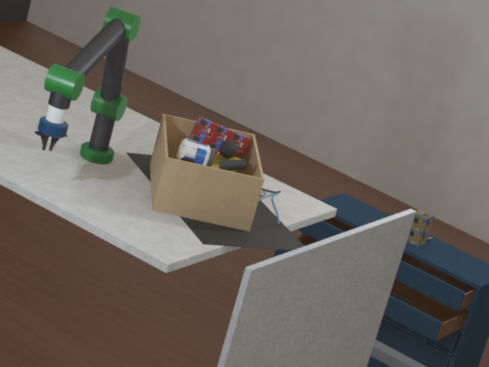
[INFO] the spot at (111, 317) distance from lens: 21 feet.
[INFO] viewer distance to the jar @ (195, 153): 17 feet.
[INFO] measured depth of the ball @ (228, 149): 17 feet.
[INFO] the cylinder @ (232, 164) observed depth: 17 feet.
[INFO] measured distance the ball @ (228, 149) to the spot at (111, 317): 5 feet.
